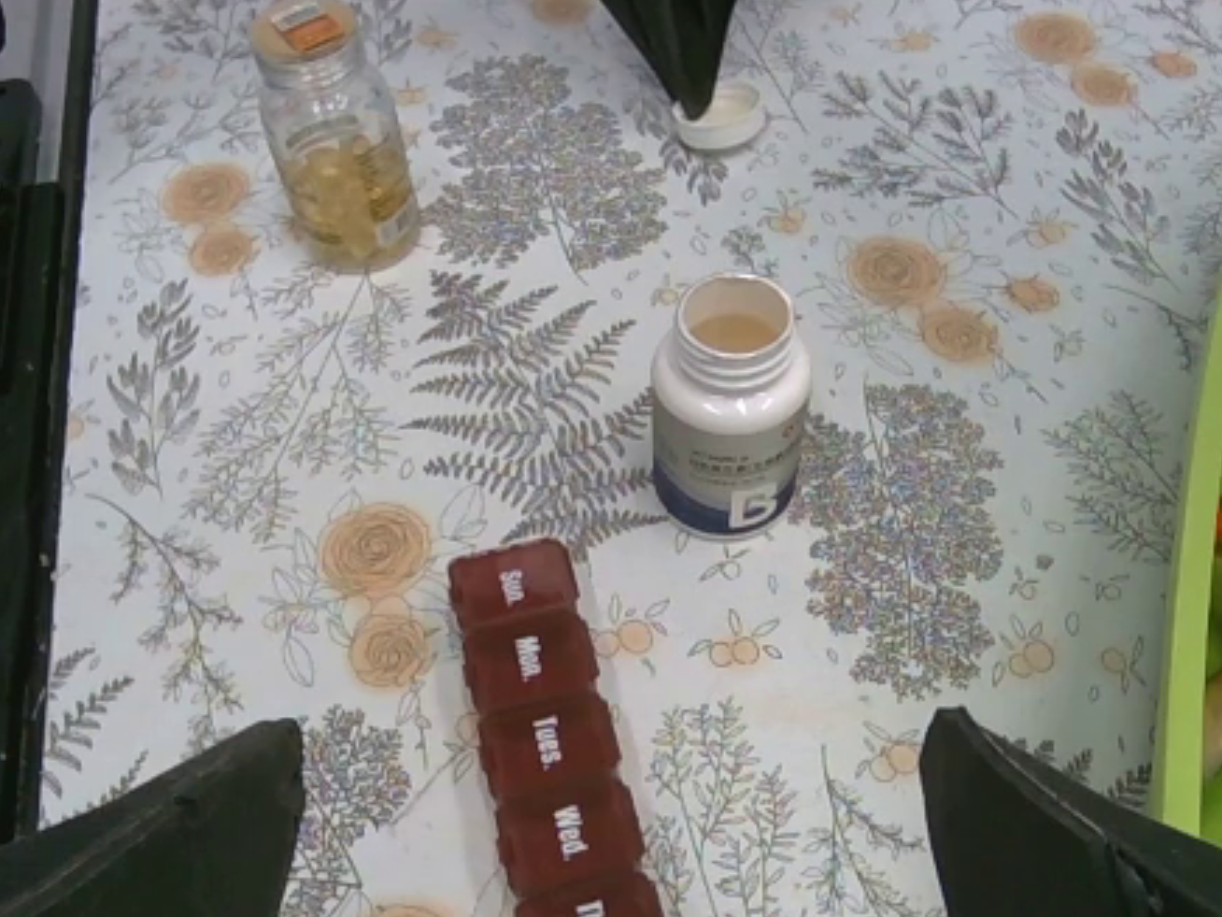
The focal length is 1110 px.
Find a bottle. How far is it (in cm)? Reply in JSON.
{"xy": [326, 99], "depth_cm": 39.4}
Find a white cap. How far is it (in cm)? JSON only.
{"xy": [730, 121], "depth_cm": 49.1}
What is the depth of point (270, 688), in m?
0.36
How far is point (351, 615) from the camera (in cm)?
37.6
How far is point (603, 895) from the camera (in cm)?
30.2
